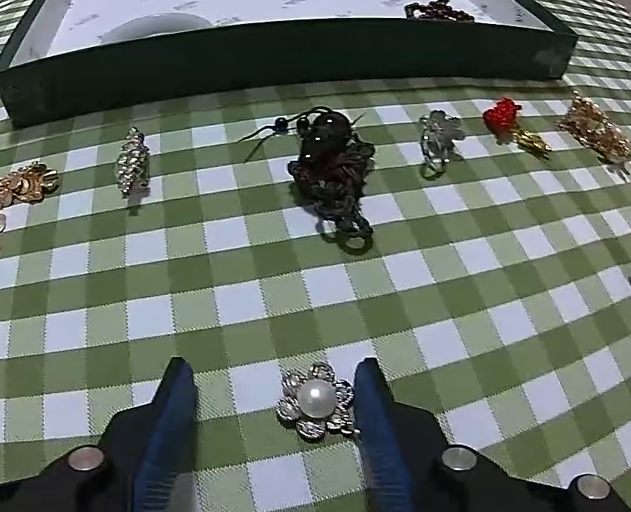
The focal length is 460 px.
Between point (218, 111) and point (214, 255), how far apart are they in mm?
85

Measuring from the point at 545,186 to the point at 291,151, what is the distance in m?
0.115

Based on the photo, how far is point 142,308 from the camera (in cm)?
13.8

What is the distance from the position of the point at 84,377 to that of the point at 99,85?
0.452 ft

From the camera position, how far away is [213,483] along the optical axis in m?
0.108

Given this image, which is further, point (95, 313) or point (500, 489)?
point (95, 313)

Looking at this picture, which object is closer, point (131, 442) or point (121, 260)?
point (131, 442)

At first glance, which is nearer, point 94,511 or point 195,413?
point 94,511

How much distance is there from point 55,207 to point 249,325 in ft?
0.310

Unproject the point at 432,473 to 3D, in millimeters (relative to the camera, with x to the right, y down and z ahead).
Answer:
(23, 40, 78)

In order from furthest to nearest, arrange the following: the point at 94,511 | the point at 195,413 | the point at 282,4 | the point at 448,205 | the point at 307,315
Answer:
the point at 282,4 > the point at 448,205 > the point at 307,315 > the point at 195,413 > the point at 94,511

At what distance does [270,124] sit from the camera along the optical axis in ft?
0.654

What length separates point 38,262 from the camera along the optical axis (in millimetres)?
144

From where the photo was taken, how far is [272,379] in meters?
0.128

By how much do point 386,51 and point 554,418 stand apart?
18.3 cm

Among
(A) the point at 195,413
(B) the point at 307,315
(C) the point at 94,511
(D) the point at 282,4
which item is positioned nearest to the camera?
(C) the point at 94,511

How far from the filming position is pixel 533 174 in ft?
0.639

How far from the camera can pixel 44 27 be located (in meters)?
0.234

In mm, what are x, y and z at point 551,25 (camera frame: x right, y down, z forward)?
(160, -151, 250)

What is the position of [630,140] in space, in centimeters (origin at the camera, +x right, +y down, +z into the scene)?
(19.4, -7.0, 22.8)

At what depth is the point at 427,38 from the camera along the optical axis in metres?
0.214

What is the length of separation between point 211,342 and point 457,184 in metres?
0.117

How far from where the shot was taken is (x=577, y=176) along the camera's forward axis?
0.199 m
